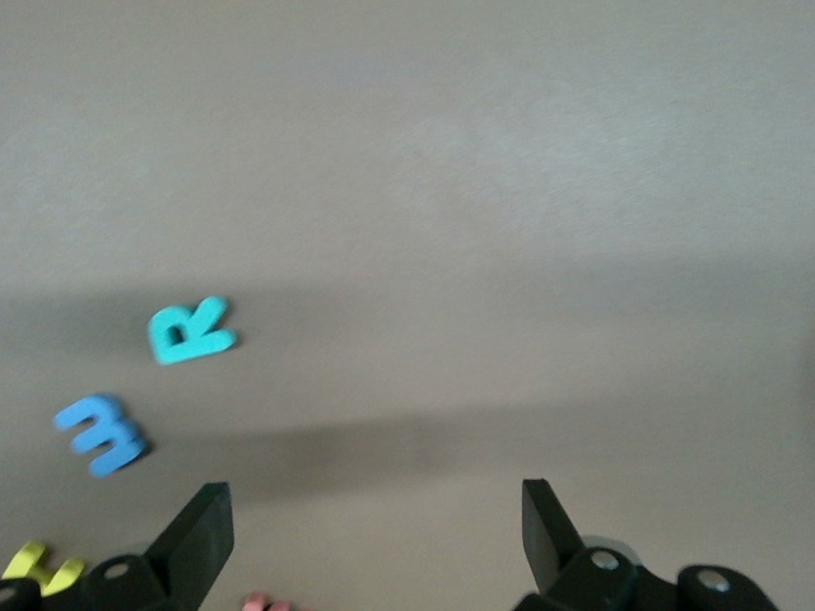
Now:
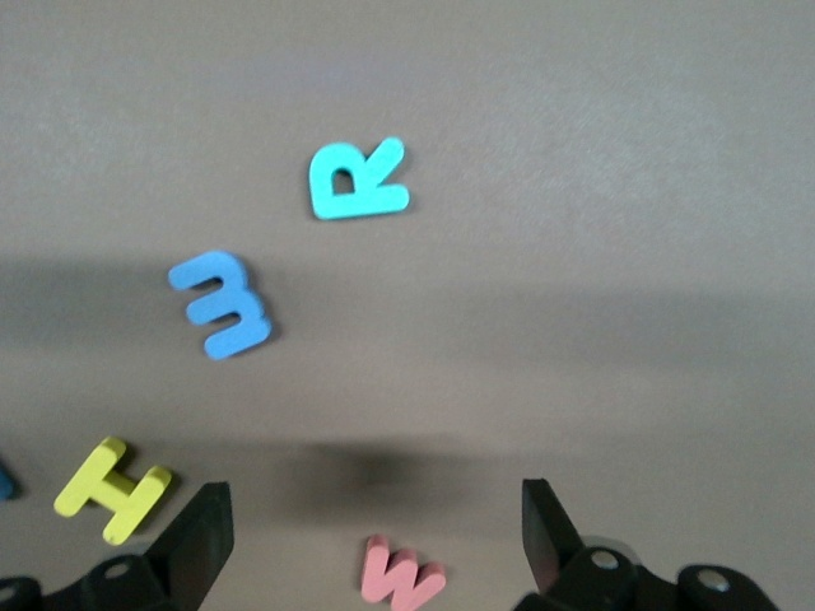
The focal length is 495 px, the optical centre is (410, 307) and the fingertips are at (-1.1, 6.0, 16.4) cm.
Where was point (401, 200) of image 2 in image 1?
[223, 343]
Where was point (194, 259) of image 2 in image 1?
[71, 405]
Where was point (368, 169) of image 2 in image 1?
[194, 323]
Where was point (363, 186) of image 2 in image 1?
[193, 336]
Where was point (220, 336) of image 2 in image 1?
[100, 460]
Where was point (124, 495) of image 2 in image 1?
[45, 583]
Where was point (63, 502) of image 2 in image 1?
out of view
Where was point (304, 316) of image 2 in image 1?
[171, 432]
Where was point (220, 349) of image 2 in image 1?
[102, 469]
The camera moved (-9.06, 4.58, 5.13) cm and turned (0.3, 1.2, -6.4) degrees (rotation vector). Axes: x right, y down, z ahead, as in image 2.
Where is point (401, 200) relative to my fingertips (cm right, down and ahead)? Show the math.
Same point in image 1: (223, 343)
Lens distortion: small
With the camera's turn undone = (223, 343) rotated by (-0.3, -1.2, 6.4) degrees = (208, 324)
Disparity in x = 208 − 401 = -193 px
Pixels from centre = 208 − 410 = -202 px
Depth = (focal length × move right − pixels from centre × move ahead) / disparity = (495 × (-9.06) − (-202) × 5.13) / (-193) = (-4484.7 − (-1036.26)) / (-193) = -3448.44 / (-193) = 17.9 cm
Right of the camera = (x − centre x) × depth / focal length = (401 − 410) × 17.9 / 495 = -0.3 cm
Down from the camera = (y − centre y) × depth / focal length = (200 − 307) × 17.9 / 495 = -3.9 cm
From the fingertips = (right, down, depth) − fingertips = (-0.3, -3.9, 17.9) − (-1.1, 6.0, 16.4) = (0.8, -9.9, 1.5) cm
Between the fingers? no
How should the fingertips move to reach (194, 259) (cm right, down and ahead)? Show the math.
Same point in image 1: (71, 405)
Lens distortion: small
With the camera's turn undone = (71, 405) rotated by (-0.3, -1.2, 6.4) degrees = (46, 370)
Disparity in x = 46 − 194 = -148 px
Pixels from centre = 46 − 410 = -364 px
Depth = (focal length × move right − pixels from centre × move ahead) / disparity = (495 × (-9.06) − (-364) × 5.13) / (-148) = (-4484.7 − (-1867.32)) / (-148) = -2617.38 / (-148) = 17.7 cm
Right of the camera = (x − centre x) × depth / focal length = (194 − 410) × 17.7 / 495 = -7.7 cm
Down from the camera = (y − centre y) × depth / focal length = (259 − 307) × 17.7 / 495 = -1.7 cm
From the fingertips = (right, down, depth) − fingertips = (-7.7, -1.7, 17.7) − (-1.1, 6.0, 16.4) = (-6.6, -7.7, 1.3) cm
Between the fingers? no
